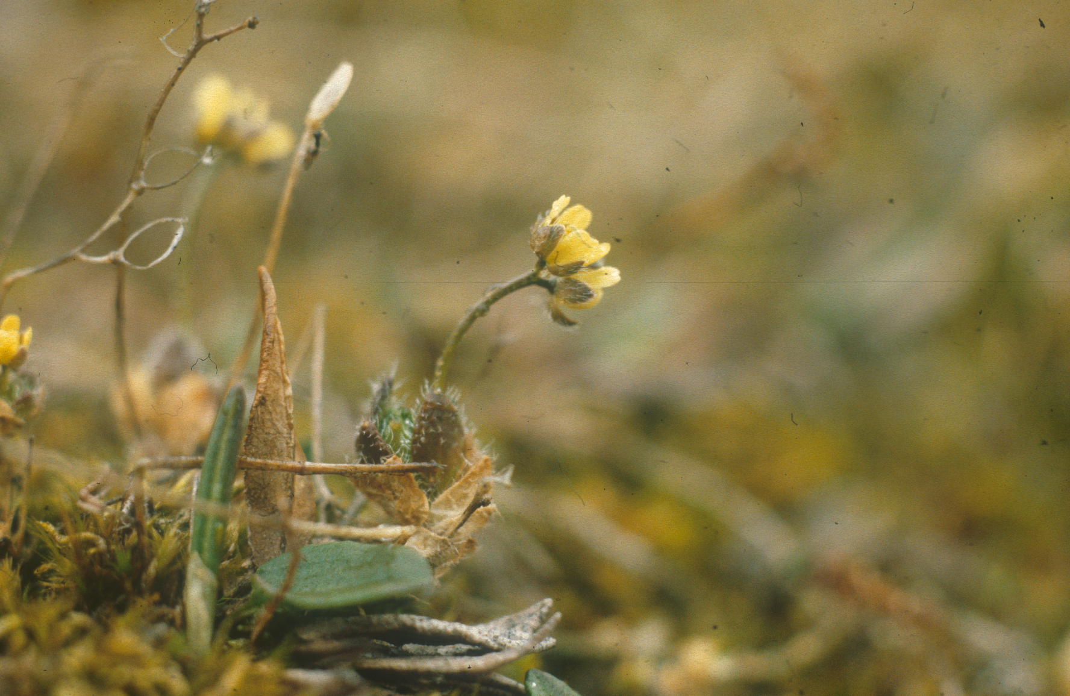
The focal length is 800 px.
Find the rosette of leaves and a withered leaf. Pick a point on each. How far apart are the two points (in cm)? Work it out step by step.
Rosette of leaves: at (434, 492), depth ≈ 5.9 cm
Withered leaf: at (272, 442), depth ≈ 5.5 cm
Gap across the image ≈ 1.1 cm
Depth gap = 5.9 - 5.5 = 0.4 cm
Straight-line distance = √(gap across the image² + depth gap²) = √(1.1² + 0.4²) = 1.2 cm
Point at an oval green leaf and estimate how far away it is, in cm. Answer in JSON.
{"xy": [347, 574], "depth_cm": 4.9}
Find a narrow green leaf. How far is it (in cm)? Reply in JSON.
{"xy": [211, 522], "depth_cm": 5.1}
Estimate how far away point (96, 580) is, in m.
0.050
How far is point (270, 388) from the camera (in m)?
0.054
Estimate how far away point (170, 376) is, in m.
0.080
